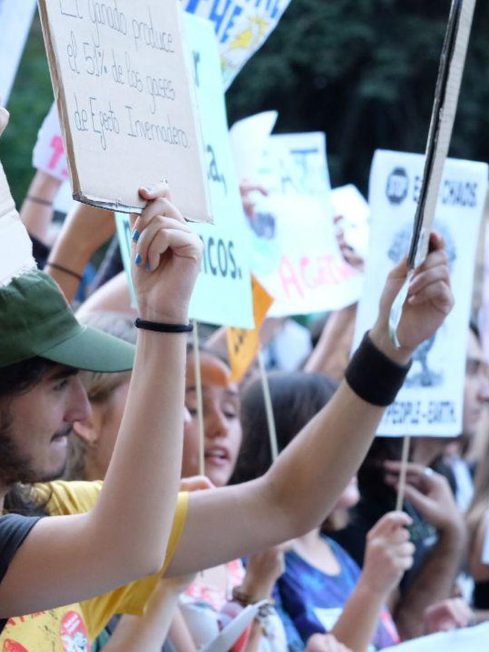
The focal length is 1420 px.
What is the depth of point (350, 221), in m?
4.270
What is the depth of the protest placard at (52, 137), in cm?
357.8
